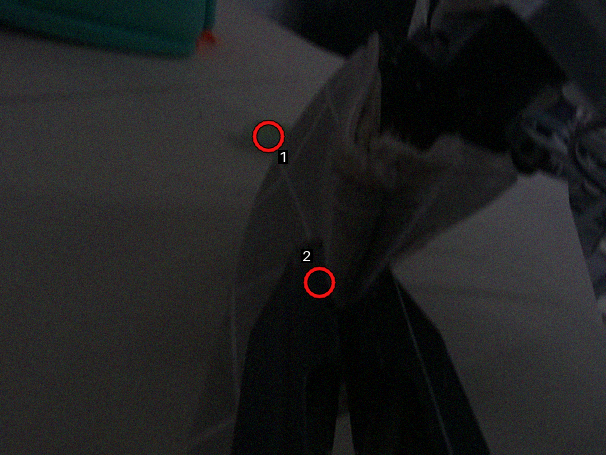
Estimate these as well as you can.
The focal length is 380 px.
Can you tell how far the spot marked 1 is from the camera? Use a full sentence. The range from the camera to the spot marked 1 is 11.4 inches.
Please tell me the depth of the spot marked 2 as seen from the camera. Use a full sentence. The z-distance from the camera to the spot marked 2 is 2.7 inches.
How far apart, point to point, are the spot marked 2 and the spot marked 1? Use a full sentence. The real-world distance between the spot marked 2 and the spot marked 1 is approximately 9.3 inches.
